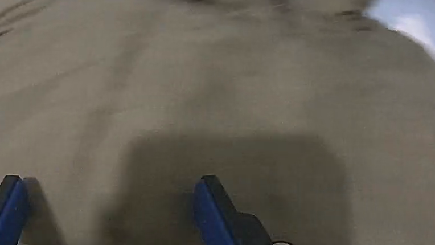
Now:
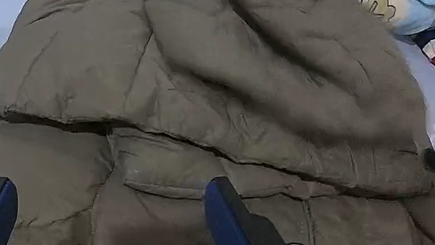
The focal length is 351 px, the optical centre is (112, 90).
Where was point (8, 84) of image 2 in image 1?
out of view
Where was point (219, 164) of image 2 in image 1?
out of view
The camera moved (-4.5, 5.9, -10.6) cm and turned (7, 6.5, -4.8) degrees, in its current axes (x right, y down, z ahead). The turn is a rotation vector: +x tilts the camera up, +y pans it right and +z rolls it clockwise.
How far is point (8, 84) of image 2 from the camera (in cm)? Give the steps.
In image 1: out of view, so can't triangulate
Estimated depth ≈ 24.1 cm
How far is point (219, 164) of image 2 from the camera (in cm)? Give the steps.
In image 1: out of view, so can't triangulate
Estimated depth ≈ 22.4 cm
